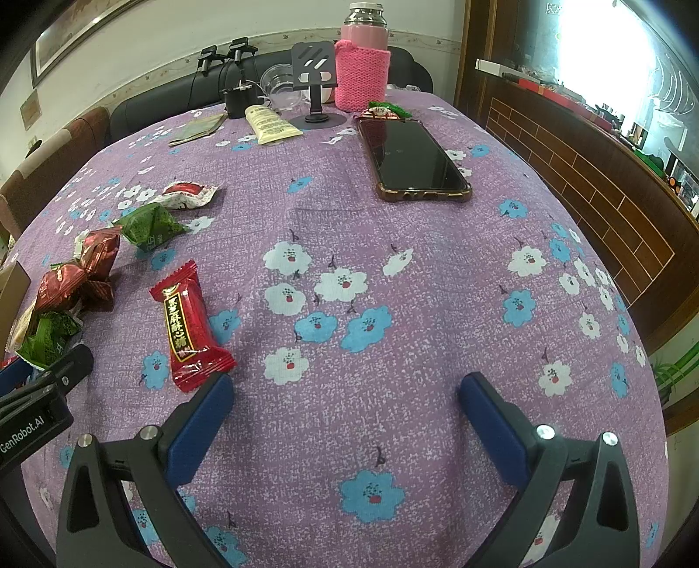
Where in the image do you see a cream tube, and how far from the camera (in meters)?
(271, 124), 0.267 meters

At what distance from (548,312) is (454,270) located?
6.7cm

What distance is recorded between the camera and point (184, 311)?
12.3cm

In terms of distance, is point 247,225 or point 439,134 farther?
point 439,134

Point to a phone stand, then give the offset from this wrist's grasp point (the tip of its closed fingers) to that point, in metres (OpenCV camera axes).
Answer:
(315, 83), offset (-0.043, -0.311, 0.134)

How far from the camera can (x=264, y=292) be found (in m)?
0.140

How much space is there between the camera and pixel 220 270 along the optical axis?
15.2 cm

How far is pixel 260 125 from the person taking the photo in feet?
0.881

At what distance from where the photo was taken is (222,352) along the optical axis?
11.2 cm

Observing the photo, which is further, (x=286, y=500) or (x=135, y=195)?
(x=135, y=195)

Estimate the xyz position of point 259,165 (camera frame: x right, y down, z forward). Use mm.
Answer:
(-85, -126, 228)

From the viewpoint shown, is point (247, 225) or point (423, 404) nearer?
point (423, 404)

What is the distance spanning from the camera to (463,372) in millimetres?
112

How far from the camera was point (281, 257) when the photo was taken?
153mm

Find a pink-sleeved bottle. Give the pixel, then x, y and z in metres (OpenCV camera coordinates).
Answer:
(362,70), at (0.020, -0.300, 0.263)

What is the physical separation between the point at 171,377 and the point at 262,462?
6.4cm

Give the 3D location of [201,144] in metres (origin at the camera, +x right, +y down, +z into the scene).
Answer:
(-0.203, -0.210, 0.289)

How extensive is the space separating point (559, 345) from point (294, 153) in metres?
0.273

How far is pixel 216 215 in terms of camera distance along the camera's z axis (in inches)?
7.31

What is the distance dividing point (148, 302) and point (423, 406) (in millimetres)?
169
